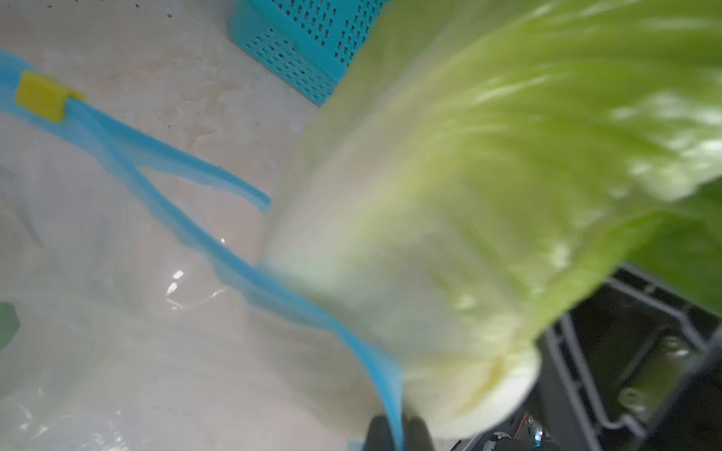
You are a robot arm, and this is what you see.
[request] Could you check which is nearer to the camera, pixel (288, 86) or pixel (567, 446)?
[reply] Pixel (567, 446).
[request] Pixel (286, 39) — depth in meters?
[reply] 0.276 m.
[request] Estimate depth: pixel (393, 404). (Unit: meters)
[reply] 0.094 m.
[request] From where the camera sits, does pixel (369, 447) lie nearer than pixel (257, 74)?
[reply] Yes.
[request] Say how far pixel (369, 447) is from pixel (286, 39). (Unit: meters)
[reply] 0.255 m.
